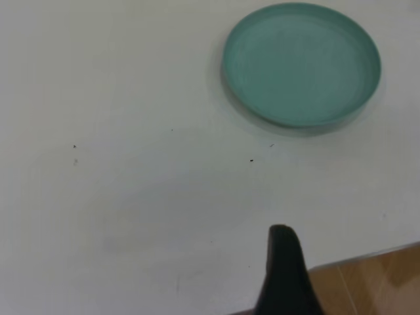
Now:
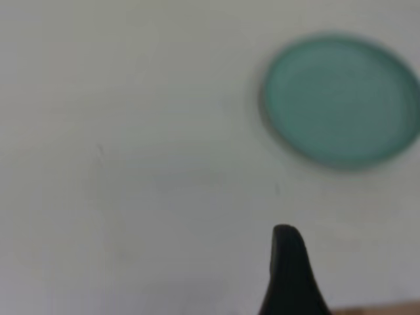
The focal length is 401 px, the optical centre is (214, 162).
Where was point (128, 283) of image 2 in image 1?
[118, 266]
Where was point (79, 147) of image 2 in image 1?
[55, 147]
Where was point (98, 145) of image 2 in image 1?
[73, 143]
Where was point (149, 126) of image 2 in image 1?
[121, 119]
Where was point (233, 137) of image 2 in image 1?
[203, 117]
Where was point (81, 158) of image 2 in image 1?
[58, 157]
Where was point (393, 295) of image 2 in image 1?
[375, 239]
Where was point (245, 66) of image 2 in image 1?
[206, 52]
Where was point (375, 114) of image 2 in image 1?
[334, 77]
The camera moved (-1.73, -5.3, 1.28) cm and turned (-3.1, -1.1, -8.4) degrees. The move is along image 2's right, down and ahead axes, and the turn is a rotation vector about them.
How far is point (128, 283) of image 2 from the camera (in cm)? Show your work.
Match in image 1: (118, 266)
Lens distortion: small
Corrected for the turn = (118, 266) rotated by (3.1, 1.1, 8.4) degrees = (115, 229)
Parallax in y = 229 - 283 = -54 px
Pixels from centre = 229 - 162 = 67 px
Depth = (focal length * move down - pixels from centre * move ahead) / parallax = (401 * (-5.3) - 67 * 1.28) / (-54) = (-2125.3 - 85.76) / (-54) = -2211.06 / (-54) = 40.9 cm
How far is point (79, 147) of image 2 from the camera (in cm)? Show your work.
Match in image 1: (55, 147)
Lens distortion: small
Corrected for the turn = (55, 147) rotated by (3.1, 1.1, 8.4) degrees = (69, 103)
Parallax in y = 103 - 147 = -44 px
Pixels from centre = 103 - 162 = -59 px
Depth = (focal length * move down - pixels from centre * move ahead) / parallax = (401 * (-5.3) - (-59) * 1.28) / (-44) = (-2125.3 - (-75.52)) / (-44) = -2049.78 / (-44) = 46.6 cm
